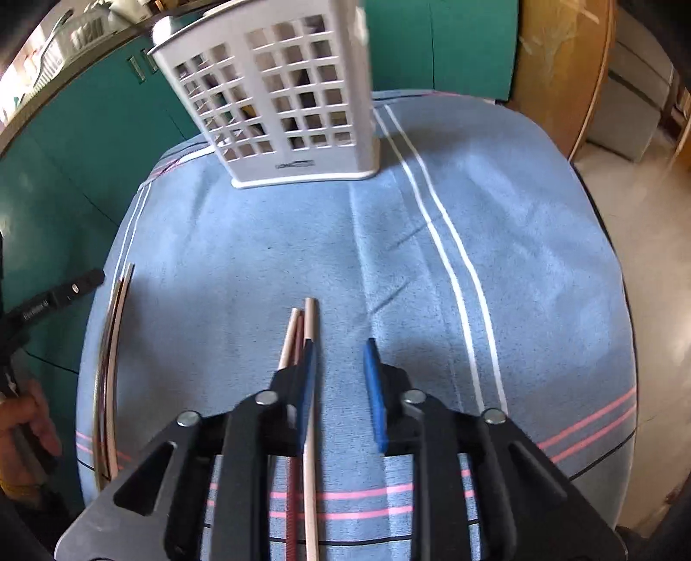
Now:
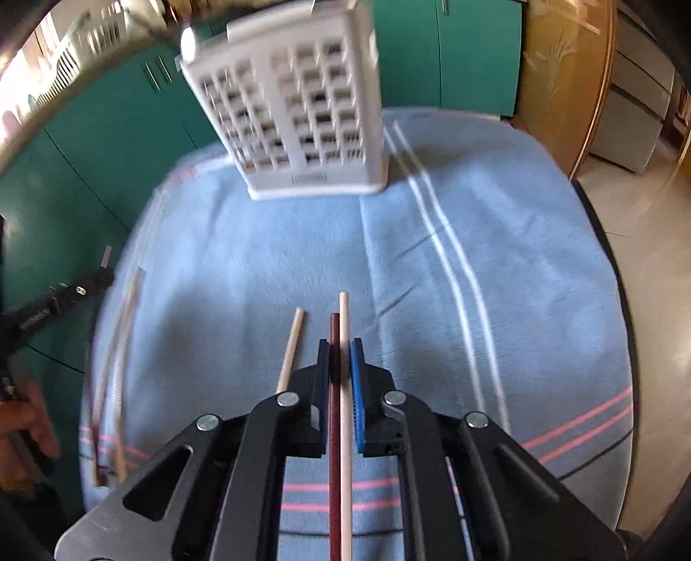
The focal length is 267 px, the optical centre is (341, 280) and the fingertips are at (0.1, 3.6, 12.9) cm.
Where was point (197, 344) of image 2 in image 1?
[183, 341]
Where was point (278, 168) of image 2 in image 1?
[260, 153]
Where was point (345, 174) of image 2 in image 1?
[333, 159]
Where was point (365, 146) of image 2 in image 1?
[353, 129]
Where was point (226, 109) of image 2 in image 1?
[202, 94]
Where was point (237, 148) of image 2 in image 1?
[216, 134]
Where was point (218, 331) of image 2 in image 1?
[202, 328]
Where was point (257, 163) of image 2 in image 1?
[237, 149]
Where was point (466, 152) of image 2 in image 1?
[462, 135]
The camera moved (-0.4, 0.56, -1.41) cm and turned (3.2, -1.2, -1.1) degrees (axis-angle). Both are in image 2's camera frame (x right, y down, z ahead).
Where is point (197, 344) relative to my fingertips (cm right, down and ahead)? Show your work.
Same point in image 1: (183, 341)
Lens distortion: too large to triangulate
Depth ≈ 17.3 cm
Right of the camera ≈ -10.6 cm
Down from the camera ≈ 4.7 cm
Offset = (right, down, depth) - fingertips = (-10.6, 4.7, 17.3) - (0.1, 3.6, 12.9) = (-10.7, 1.1, 4.4) cm
Between the fingers? no
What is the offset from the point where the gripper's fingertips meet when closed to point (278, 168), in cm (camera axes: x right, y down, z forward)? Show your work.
Same point in image 1: (260, 153)
Lens distortion: too large to triangulate
Depth ≈ 20.6 cm
Right of the camera ≈ -5.3 cm
Down from the camera ≈ -9.4 cm
Offset = (right, down, depth) - fingertips = (-5.3, -9.4, 20.6) - (0.1, 3.6, 12.9) = (-5.4, -13.0, 7.7) cm
Between the fingers? no
